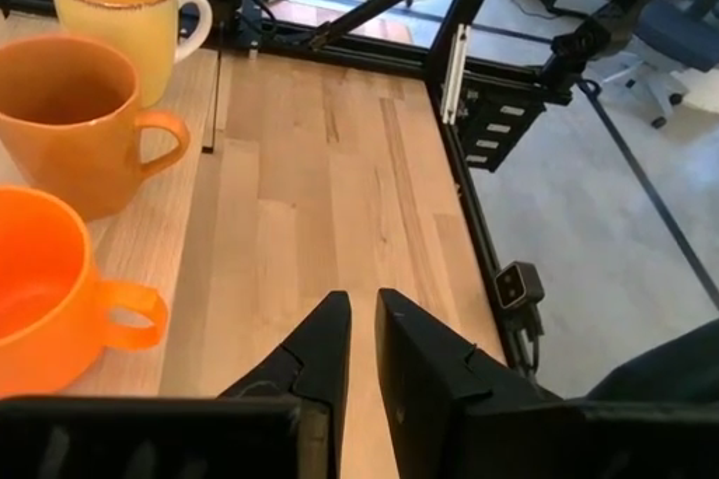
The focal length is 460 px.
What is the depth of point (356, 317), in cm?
50.2
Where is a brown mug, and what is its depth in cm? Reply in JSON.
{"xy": [56, 81], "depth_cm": 30.2}
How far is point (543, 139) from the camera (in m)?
2.308
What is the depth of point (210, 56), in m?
0.481
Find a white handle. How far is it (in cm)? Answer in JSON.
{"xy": [184, 0], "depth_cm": 36.8}
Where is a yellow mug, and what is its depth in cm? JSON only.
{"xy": [118, 9], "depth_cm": 31.3}
